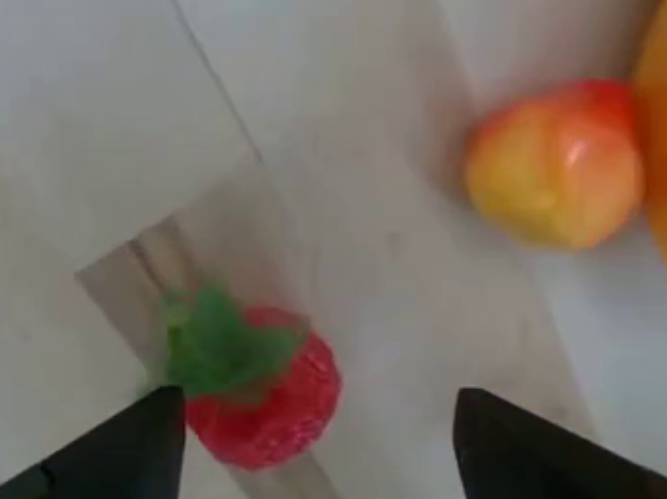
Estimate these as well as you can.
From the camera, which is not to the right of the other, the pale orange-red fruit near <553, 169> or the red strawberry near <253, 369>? the red strawberry
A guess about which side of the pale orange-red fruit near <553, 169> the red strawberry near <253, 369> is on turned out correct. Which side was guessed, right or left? left
